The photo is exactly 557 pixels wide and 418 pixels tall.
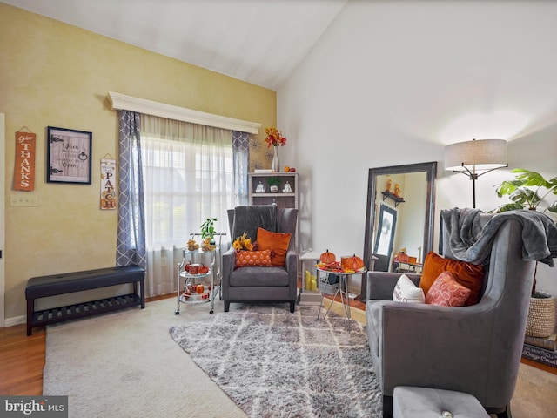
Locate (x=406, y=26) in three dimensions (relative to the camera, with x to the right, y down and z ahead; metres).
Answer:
(1.39, -1.97, 3.14)

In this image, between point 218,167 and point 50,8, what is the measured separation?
233 centimetres

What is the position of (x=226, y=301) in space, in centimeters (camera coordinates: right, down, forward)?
(-53, 96, 299)

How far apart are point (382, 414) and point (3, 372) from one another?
2.45 m

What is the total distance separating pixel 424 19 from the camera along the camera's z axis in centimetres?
298

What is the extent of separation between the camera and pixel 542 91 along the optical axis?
2281mm

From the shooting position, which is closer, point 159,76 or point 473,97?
point 473,97

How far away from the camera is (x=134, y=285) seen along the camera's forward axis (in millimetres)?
3424

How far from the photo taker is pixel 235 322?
2.71 m

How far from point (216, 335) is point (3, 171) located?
8.05 feet

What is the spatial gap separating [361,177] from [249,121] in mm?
1978

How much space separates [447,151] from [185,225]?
10.1 feet

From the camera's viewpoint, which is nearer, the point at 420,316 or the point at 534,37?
the point at 420,316

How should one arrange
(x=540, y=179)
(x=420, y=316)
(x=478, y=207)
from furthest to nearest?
(x=478, y=207) > (x=540, y=179) > (x=420, y=316)

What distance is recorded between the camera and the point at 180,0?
3045 mm

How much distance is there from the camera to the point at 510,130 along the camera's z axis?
2.46 meters

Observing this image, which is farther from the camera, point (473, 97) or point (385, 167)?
point (385, 167)

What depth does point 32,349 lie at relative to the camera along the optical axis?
2277 mm

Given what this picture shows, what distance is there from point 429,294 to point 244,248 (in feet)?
6.62

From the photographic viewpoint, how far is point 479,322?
1.41m

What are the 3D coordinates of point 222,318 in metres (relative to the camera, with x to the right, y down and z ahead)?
(-0.55, 1.06, 2.82)

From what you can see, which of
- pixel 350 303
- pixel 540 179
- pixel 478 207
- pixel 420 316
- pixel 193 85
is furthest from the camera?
pixel 193 85

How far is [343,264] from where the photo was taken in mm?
2641
